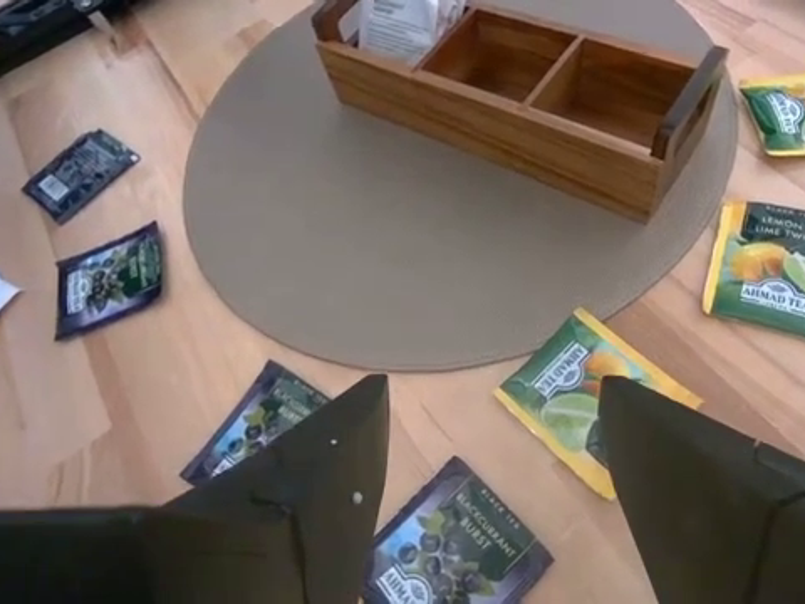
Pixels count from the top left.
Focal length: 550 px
Prompt: If the image were mirrored left-to-right, which side would the green-yellow packet at x=549, y=393 be on relative to the dark packet at x=113, y=275, right or left?
[1] right
[2] left
Response: 2

Prompt: If the camera pans steadily, which direction, left or right, makes the dark packet at x=113, y=275 drop out of view soonest?
[1] left
[2] right
Response: 2

Prompt: If the image were flipped top to bottom before planning, on which side, left or right, would the wooden tray at x=557, y=99 appear?
[1] right
[2] left
Response: 1

Prompt: With y measured downward from the top of the image, whose center has the lower y number, the green-yellow packet at x=549, y=393 or the dark packet at x=113, y=275?
[1] the dark packet
[2] the green-yellow packet
Response: 1

